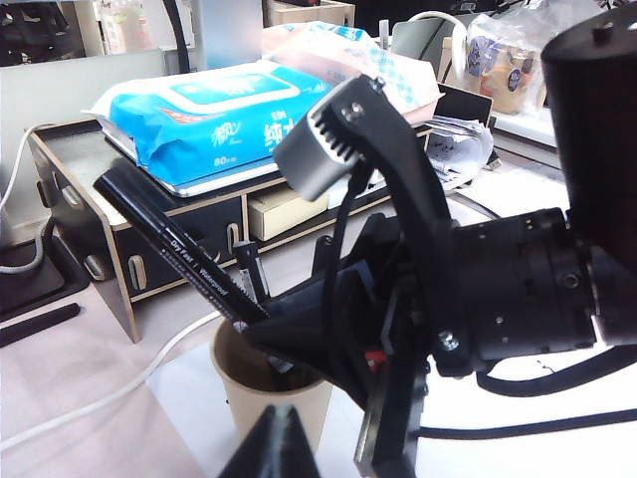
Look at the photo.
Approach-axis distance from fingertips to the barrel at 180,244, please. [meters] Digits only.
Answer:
0.127
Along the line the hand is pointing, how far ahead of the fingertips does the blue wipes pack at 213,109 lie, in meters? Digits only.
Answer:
0.300
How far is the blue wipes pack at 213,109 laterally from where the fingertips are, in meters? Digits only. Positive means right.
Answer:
-0.084
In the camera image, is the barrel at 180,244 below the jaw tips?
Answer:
no
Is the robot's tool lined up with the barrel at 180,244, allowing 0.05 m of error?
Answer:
no
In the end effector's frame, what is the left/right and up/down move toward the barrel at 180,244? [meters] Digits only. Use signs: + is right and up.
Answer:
(-0.063, -0.030)
